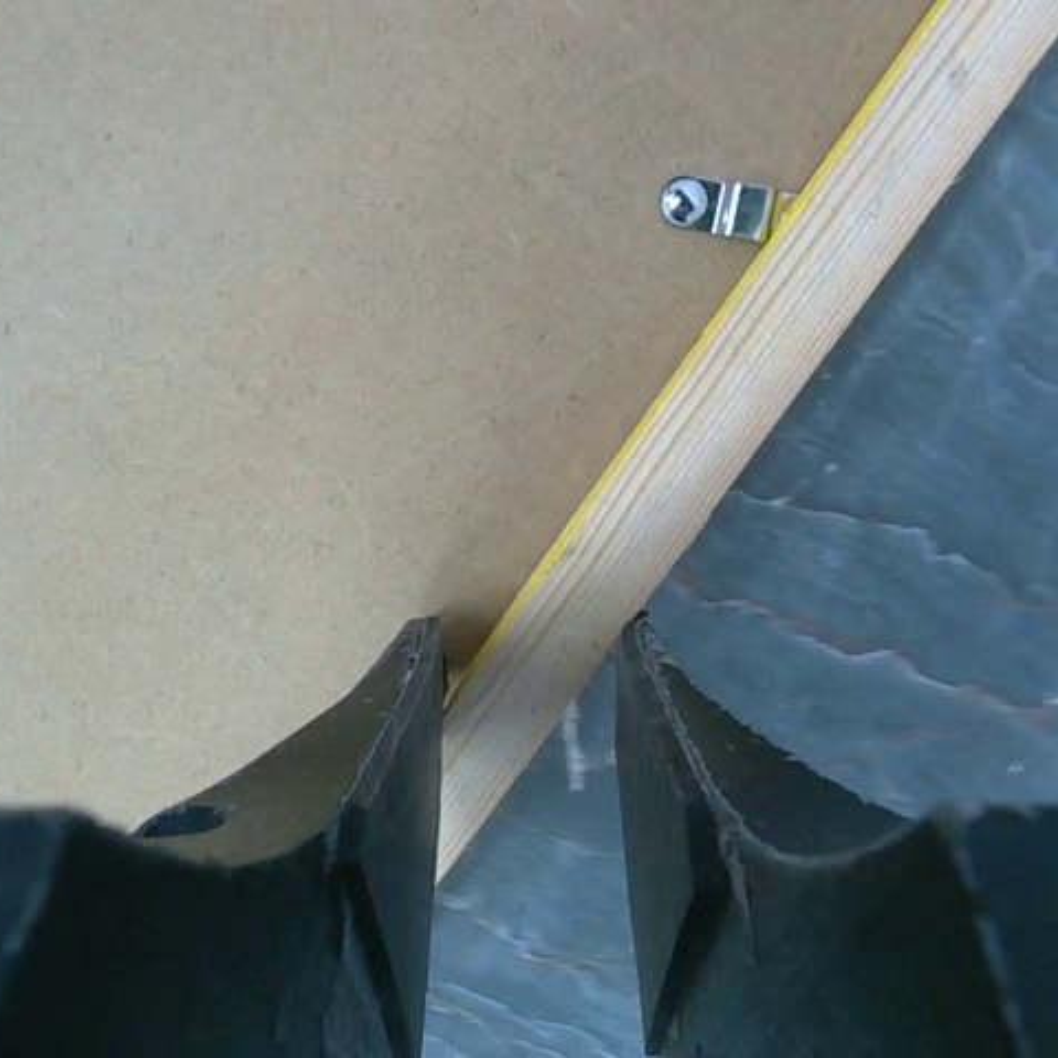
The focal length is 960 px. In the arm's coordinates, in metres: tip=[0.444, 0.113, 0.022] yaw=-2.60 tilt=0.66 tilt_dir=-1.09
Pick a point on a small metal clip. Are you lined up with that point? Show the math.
Small metal clip: at (721, 208)
Where the gripper would land if lowered vertically: (532, 621)
Offset right in the image ~ 0.028 m
Offset up in the image ~ 0.065 m
Image right, in the arm's axes = (cos(yaw), sin(yaw)) = (cos(-2.60), sin(-2.60)) = (-0.857, -0.516)
Image up, in the arm's axes = (-sin(yaw), cos(yaw)) = (0.516, -0.857)
Move = offset right * image right + offset up * image up = 0.028 * (-0.857, -0.516) + 0.065 * (0.516, -0.857) = (0.010, -0.070) m
New position = tip + move = (0.444, 0.113) + (0.010, -0.070) = (0.454, 0.043) m
Length of the move = sqrt(0.010**2 + (-0.070)**2) = 0.071 m
Lined up (within 0.02 m)? 0.071 >= 0.02, so no
